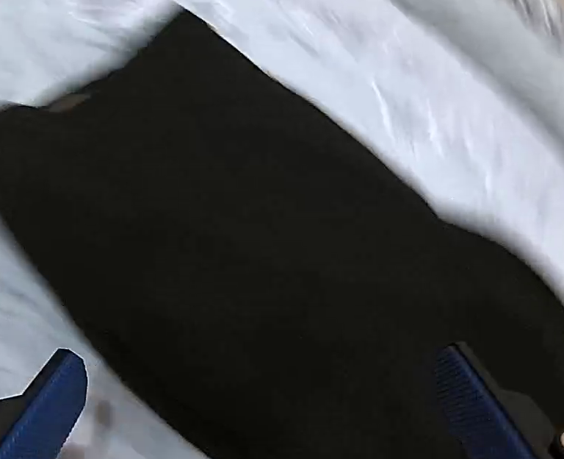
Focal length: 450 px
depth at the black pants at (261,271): 0.183 metres
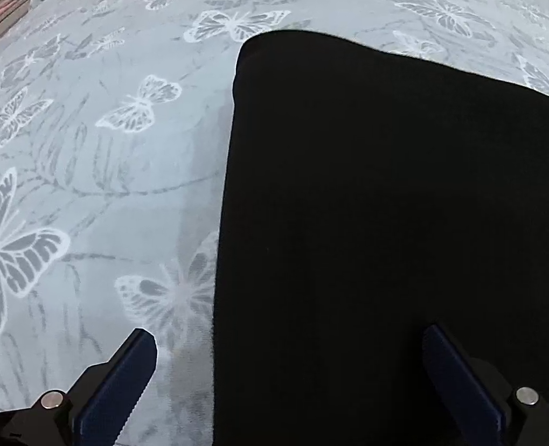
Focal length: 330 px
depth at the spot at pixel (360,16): 0.316 metres
